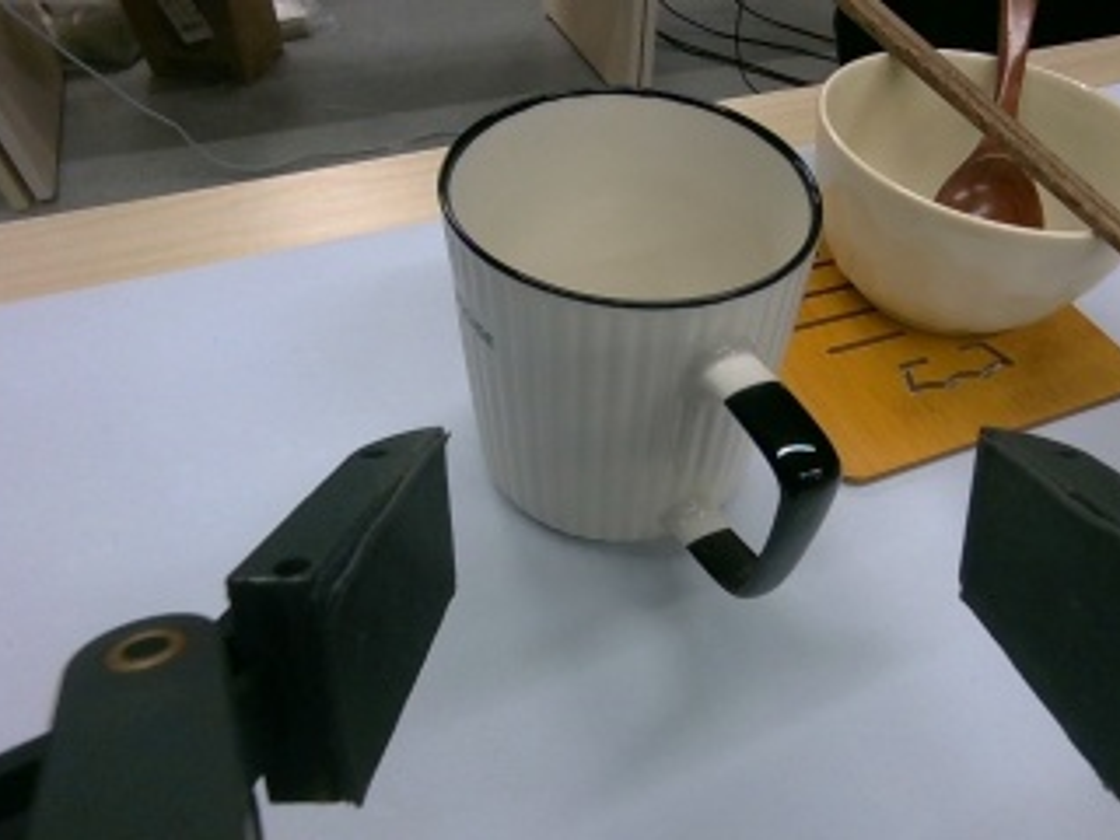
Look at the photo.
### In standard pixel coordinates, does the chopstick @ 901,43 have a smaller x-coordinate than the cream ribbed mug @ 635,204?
no

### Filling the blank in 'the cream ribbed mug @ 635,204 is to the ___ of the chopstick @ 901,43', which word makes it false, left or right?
right

